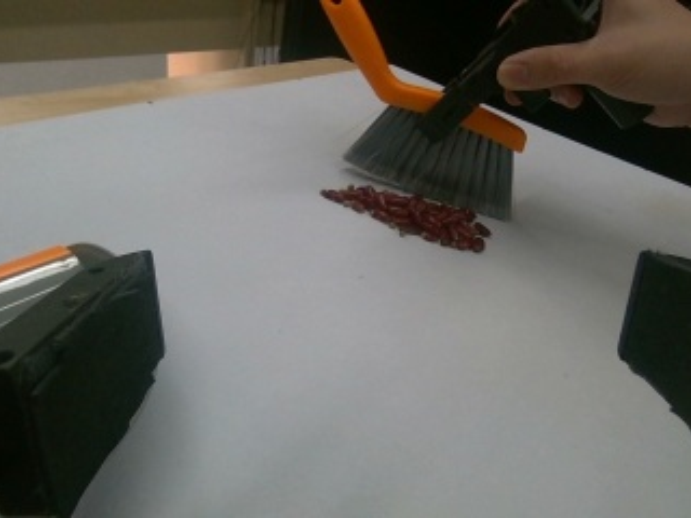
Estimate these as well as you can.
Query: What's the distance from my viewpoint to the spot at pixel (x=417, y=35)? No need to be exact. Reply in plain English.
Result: The camera sees the spot at pixel (x=417, y=35) at a depth of 42 in.
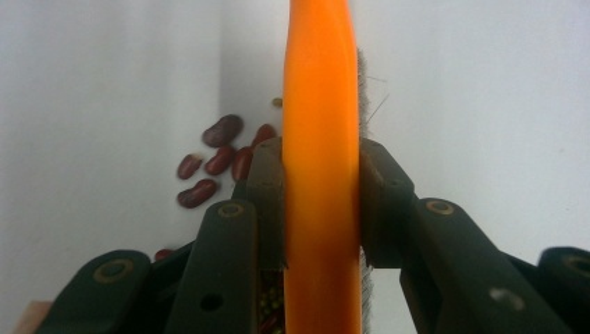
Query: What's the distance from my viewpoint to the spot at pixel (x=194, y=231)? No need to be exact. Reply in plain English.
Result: The camera sees the spot at pixel (x=194, y=231) at a depth of 5 in.
